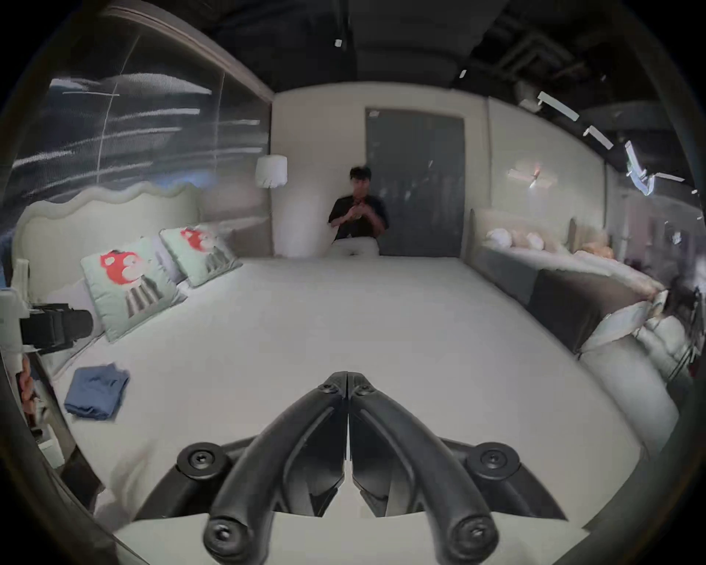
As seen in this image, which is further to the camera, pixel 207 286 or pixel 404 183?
pixel 404 183

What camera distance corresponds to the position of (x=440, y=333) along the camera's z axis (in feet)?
1.809

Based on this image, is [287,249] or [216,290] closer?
[216,290]

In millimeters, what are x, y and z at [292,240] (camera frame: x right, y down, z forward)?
(-884, -635, 2934)

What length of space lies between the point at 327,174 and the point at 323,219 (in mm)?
635

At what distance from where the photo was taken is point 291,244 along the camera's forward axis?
9.689ft

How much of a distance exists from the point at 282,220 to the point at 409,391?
296.4cm

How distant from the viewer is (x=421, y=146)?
2.400 meters

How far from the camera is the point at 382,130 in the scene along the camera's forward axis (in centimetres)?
236.7

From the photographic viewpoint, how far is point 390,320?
2.041 feet

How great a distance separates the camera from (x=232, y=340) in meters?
0.505

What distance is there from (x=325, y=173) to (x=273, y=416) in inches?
114.94

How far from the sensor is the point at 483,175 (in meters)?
2.426

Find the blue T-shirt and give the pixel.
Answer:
(96, 391)

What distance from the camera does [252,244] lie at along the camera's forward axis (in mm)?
2365

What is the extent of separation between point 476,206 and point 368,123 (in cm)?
196.1

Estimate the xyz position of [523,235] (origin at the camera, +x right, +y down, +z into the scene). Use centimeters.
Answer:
(234.0, -66.1, 219.6)

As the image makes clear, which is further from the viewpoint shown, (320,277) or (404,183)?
(404,183)
